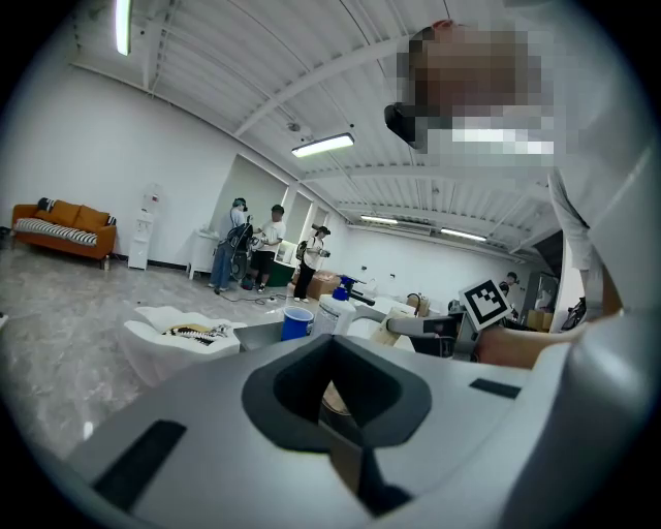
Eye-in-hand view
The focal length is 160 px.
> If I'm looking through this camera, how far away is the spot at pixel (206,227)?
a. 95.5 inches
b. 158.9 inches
a
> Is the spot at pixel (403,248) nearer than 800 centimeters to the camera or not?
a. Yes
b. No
a
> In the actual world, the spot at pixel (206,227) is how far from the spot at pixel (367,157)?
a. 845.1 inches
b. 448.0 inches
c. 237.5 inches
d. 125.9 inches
d
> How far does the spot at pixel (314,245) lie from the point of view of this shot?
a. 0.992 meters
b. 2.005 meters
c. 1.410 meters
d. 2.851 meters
d
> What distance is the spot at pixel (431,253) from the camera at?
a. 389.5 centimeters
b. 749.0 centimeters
a
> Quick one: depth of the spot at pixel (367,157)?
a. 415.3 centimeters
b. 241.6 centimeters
b
